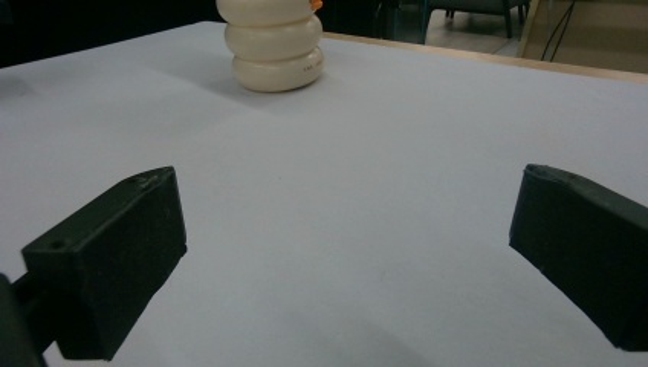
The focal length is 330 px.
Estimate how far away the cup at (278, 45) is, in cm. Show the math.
Actual size ~ 9.2 cm
Endpoints: (228, 45), (318, 45)
Apparent size = 318 - 228 = 90 px
Depth = focal length * actual size / apparent size = 330 * 9.2 / 90 = 33.7 cm
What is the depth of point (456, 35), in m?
3.060
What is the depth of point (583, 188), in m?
0.073
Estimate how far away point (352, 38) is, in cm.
55.3
